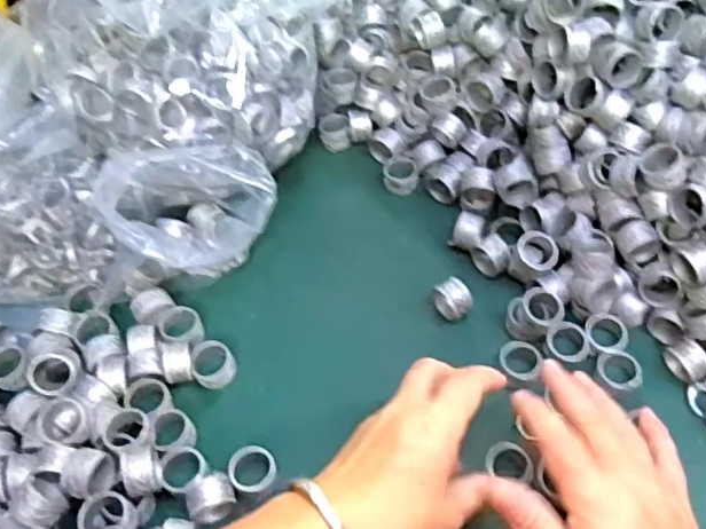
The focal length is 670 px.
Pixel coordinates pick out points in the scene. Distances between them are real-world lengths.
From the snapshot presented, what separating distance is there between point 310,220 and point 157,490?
231 mm

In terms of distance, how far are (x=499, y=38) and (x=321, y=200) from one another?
0.619 ft

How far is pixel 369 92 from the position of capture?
0.561 metres

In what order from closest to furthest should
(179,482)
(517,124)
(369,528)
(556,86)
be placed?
(369,528) < (179,482) < (556,86) < (517,124)

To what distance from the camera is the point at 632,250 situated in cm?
44.8

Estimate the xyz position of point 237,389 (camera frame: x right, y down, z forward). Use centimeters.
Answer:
(-7.8, 8.6, 46.5)

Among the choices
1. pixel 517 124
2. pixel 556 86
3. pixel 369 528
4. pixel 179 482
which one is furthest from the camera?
pixel 517 124

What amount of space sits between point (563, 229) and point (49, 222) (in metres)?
0.352

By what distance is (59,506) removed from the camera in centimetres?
39.5

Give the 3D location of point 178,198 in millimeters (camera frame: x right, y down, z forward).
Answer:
(-131, -49, 512)

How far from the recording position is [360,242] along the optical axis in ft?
1.730

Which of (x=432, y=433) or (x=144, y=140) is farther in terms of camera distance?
(x=144, y=140)

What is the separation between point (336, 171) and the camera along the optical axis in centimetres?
56.7

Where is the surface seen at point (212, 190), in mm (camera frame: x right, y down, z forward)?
(-106, -56, 514)

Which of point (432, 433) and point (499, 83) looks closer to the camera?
point (432, 433)

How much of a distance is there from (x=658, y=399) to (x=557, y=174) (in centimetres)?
17.2

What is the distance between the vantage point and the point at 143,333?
1.511ft

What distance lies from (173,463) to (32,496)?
0.258 feet

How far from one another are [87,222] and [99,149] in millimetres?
60

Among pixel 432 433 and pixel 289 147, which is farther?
pixel 289 147

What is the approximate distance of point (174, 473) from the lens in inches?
16.76

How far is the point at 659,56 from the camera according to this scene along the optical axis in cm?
44.8

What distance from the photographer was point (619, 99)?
1.498 ft
